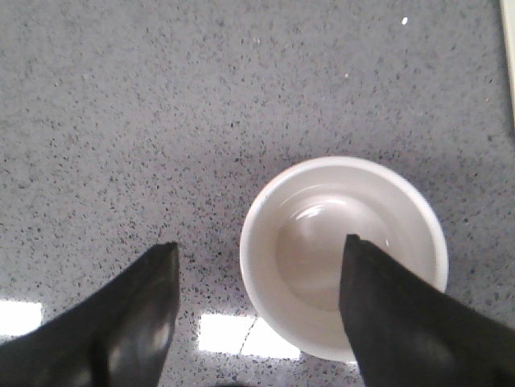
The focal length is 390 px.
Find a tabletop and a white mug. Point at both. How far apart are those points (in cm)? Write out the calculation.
Tabletop: pixel (234, 334), depth ≈ 26.4 cm
White mug: pixel (322, 243), depth ≈ 26.7 cm
Offset in the image plane ≈ 8.4 cm
Depth offset = 26.7 - 26.4 = 0.3 cm
Straight-line distance = sqrt(offset in the image plane^2 + depth offset^2) = sqrt(8.4^2 + 0.3^2) = 8.4 cm
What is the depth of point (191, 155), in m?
0.297
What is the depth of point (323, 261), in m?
0.265
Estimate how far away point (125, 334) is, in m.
0.079
